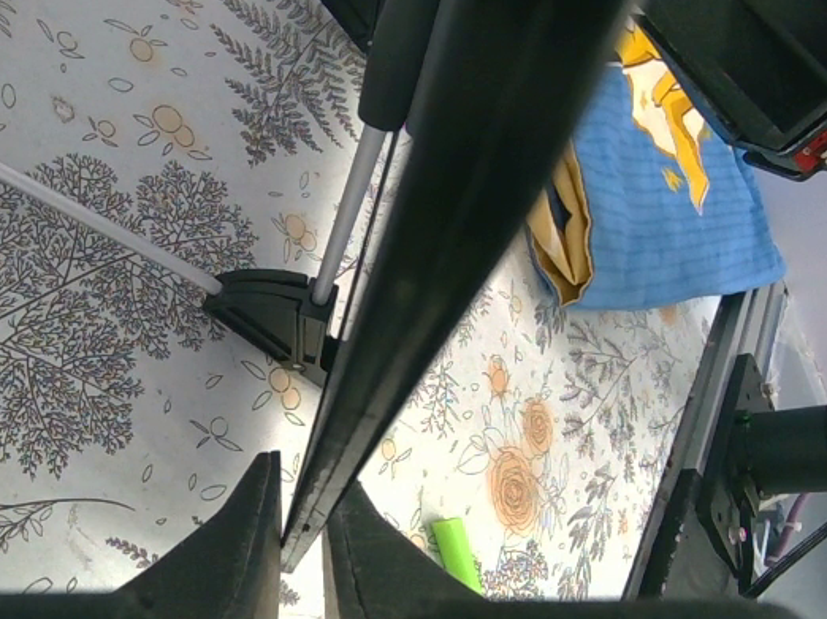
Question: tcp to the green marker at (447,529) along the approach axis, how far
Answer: About 5.0 cm, forward only.

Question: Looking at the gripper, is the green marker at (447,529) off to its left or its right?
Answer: Going by the photo, right.

